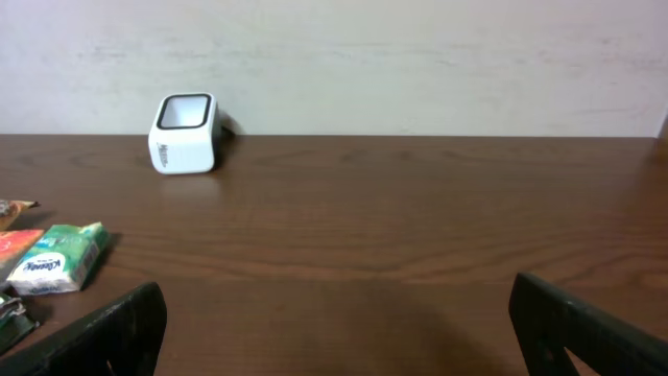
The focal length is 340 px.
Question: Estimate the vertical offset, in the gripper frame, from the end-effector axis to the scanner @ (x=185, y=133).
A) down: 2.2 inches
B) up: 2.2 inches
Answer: A

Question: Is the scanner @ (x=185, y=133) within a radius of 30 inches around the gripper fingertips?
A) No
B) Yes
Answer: B

